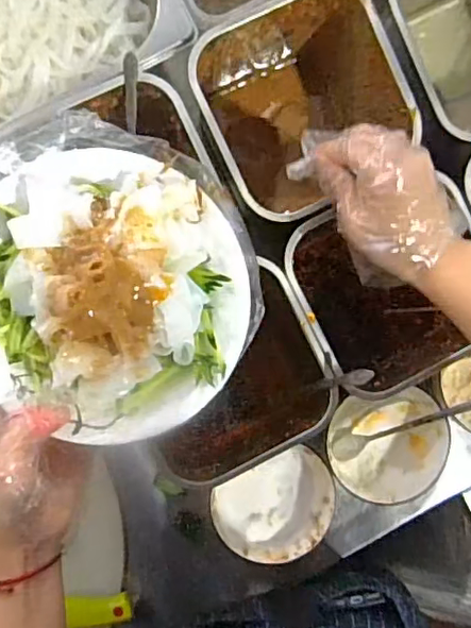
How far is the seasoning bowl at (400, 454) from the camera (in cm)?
58.5
